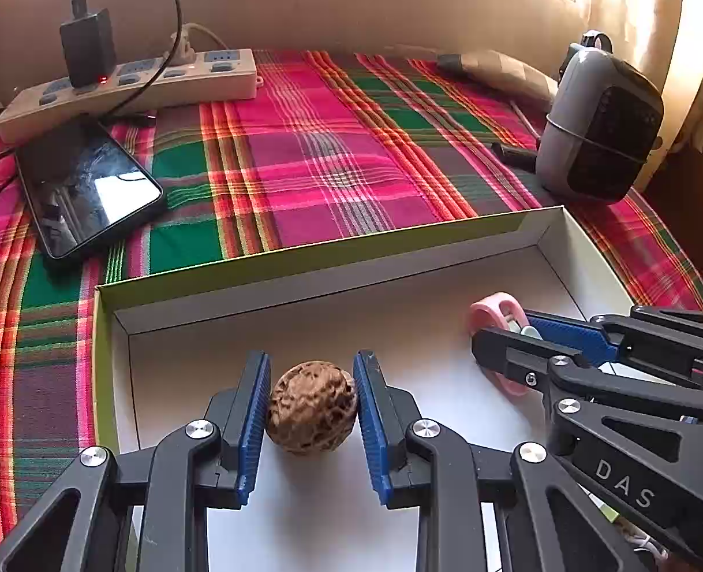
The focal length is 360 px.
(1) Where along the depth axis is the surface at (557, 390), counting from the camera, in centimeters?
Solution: 9.6 centimeters
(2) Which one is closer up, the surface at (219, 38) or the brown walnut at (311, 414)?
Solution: the brown walnut at (311, 414)
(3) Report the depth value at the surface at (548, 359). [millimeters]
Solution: 120 millimeters
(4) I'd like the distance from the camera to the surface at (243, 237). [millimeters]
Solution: 173 millimeters
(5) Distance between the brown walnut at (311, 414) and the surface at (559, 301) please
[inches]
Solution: 6.6 inches
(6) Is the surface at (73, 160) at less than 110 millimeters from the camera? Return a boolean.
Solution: false
